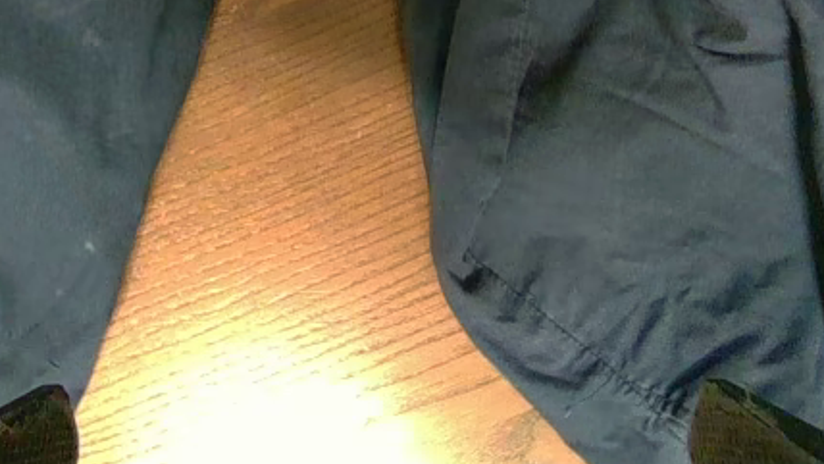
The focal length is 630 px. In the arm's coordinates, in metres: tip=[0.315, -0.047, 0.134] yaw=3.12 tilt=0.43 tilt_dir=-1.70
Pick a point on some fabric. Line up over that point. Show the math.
Fabric: at (701, 31)
Going straight down, the gripper lands at: (359, 297)
Gap right in the picture ≈ 0.120 m
Gap up in the picture ≈ 0.097 m
Picture right, in the arm's axes = (cos(yaw), sin(yaw)) = (cos(3.12), sin(3.12)) = (-1.000, 0.022)
Picture up, in the arm's axes = (-sin(yaw), cos(yaw)) = (-0.022, -1.000)
Move = gap right × picture right + gap up × picture up = 0.120 × (-1.000, 0.022) + 0.097 × (-0.022, -1.000) = (-0.122, -0.094) m
Goal = tip + move = (0.315, -0.047) + (-0.122, -0.094) = (0.193, -0.141) m
Length of the move = √((-0.122)² + (-0.094)²) = 0.154 m
Already lined up (within 0.02 m)? 0.154 ≥ 0.02, so no
